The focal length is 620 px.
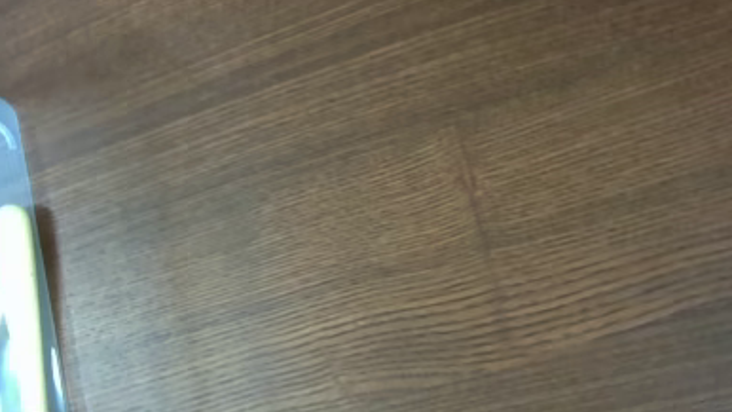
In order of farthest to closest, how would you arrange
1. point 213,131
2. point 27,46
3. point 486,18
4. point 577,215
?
point 27,46, point 213,131, point 486,18, point 577,215

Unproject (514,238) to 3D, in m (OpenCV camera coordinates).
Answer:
(0.061, 0.013, 0.253)

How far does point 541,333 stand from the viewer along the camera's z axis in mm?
245

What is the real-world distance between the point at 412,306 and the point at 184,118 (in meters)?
0.140

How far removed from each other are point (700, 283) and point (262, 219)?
0.599 feet

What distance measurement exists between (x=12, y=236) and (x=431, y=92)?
8.29 inches

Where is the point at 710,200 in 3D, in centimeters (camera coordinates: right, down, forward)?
(13.4, -0.2, 23.9)

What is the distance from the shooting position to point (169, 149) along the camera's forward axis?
0.294 meters

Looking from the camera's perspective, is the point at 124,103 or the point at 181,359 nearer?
the point at 181,359

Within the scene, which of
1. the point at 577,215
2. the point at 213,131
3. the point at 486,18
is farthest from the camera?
the point at 213,131

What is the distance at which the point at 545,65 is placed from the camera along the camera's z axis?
261mm

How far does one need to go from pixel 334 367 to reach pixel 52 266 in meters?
0.150

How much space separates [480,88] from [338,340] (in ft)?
0.407

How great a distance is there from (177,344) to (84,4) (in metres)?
0.181

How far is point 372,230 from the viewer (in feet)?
0.875

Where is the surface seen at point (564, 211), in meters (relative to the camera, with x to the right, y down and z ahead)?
(0.081, 0.002, 0.250)

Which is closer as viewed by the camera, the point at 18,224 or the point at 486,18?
the point at 486,18

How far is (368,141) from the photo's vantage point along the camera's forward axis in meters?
0.273

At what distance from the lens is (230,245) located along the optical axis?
28.0 cm

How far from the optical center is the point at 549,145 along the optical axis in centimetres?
25.6

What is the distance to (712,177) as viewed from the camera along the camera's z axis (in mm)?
240

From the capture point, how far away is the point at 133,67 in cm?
30.6

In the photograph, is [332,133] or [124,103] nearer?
[332,133]
